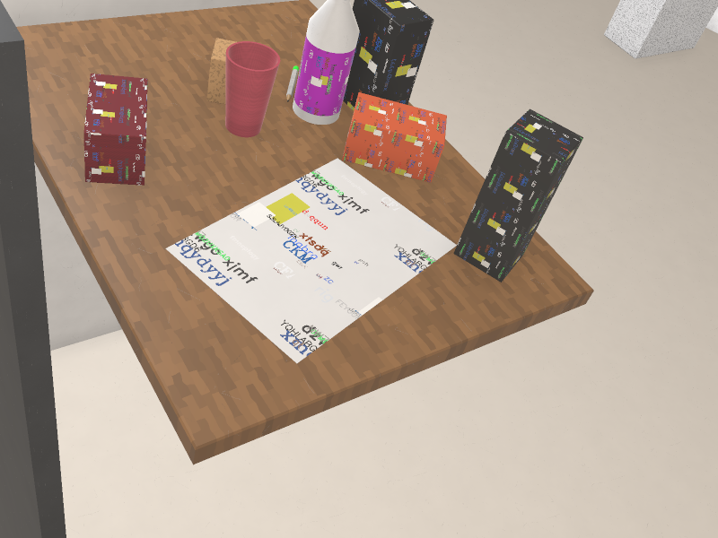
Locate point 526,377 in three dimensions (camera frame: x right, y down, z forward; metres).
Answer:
(0.414, 0.270, 1.961)

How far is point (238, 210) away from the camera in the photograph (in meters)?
0.97

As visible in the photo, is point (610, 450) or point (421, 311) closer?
point (421, 311)

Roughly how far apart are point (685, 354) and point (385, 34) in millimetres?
1478

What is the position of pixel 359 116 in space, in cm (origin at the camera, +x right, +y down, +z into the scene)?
(0.1, -20.3, 105.1)

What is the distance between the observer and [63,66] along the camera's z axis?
109.5 cm

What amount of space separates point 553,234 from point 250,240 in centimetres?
161.7

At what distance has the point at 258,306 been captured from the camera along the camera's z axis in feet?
2.85

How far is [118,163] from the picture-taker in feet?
3.06

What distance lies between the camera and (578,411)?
1923mm

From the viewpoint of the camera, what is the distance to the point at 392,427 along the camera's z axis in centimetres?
177.1

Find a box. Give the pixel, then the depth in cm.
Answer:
[116, 130], 90.9 cm

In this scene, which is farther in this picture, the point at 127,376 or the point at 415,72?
the point at 127,376

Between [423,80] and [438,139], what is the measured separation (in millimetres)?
1870

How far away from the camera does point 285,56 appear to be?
4.073ft

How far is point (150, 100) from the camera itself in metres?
1.08

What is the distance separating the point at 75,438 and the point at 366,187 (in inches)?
35.49

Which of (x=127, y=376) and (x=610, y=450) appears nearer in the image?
(x=127, y=376)
